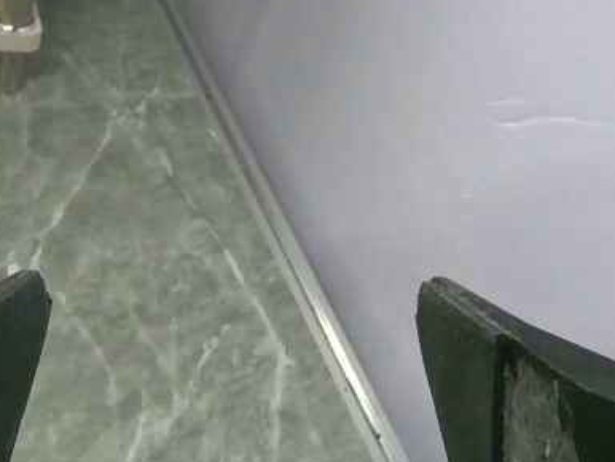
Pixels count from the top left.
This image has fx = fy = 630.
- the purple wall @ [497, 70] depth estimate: 38.8 centimetres.
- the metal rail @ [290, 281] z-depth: 49.3 centimetres.
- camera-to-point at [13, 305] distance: 12.5 centimetres.
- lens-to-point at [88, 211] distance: 45.0 centimetres.
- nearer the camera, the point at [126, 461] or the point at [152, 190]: The point at [126, 461].
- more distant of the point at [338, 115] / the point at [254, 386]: The point at [338, 115].
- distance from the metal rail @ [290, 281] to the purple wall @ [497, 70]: 21.6 centimetres.
